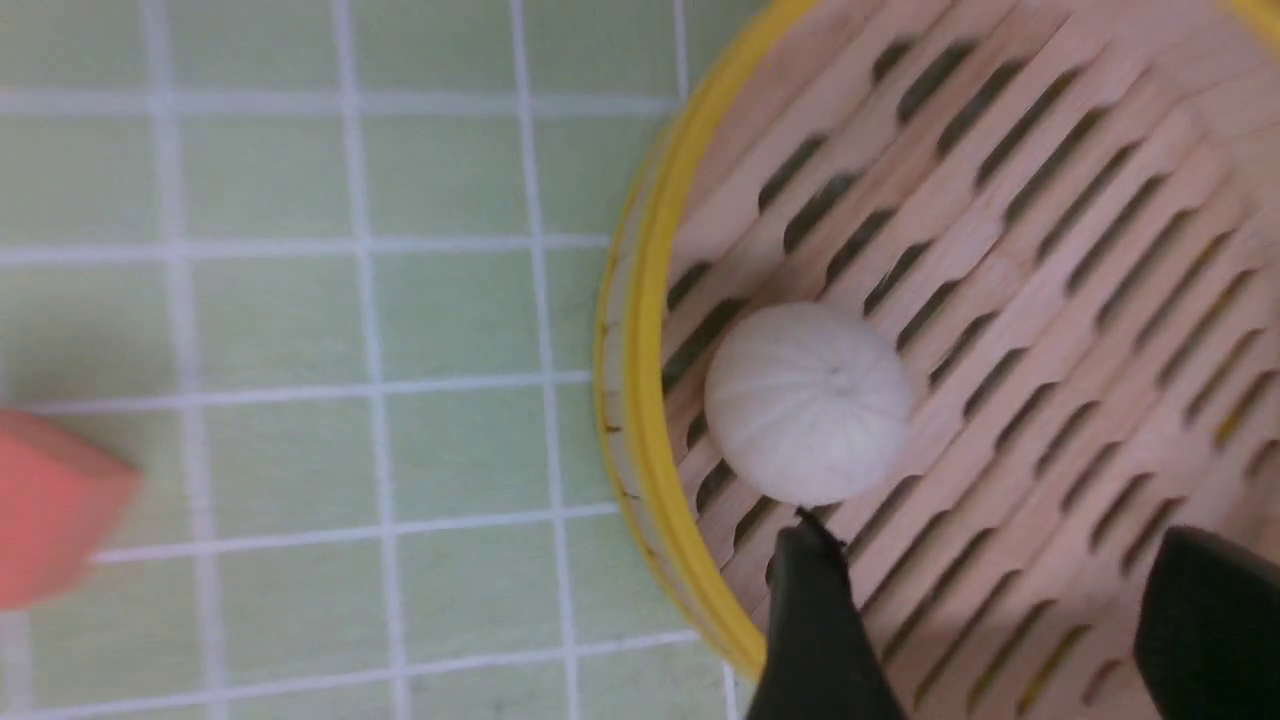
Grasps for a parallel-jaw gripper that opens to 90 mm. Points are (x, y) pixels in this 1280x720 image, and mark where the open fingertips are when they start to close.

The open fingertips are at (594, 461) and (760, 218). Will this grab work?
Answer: No

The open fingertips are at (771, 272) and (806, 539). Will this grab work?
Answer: Yes

